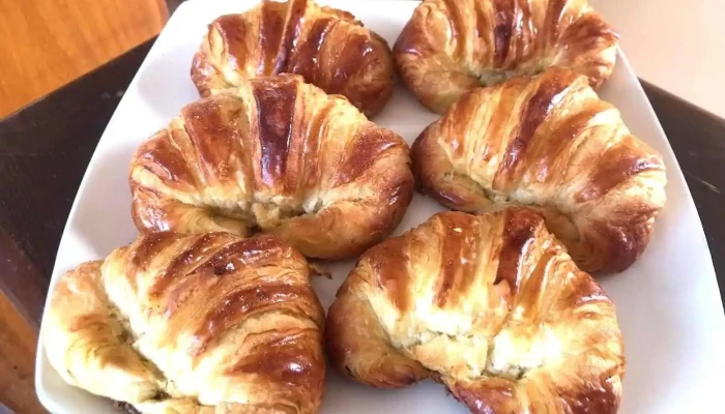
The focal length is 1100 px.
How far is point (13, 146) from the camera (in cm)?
53.2
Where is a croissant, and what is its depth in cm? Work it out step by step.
Location: (273, 170)
Opposite edges: (133, 161), (412, 176)
Size in pixels = sqrt((412 - 133)**2 + (176 - 161)**2) = 279 px
True size ~ 12.0 cm
Distance = focal length * true size / size in pixels = 1100 * 12.0 / 279 = 47.3 cm
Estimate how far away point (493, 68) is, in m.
0.524
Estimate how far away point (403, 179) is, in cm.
47.7
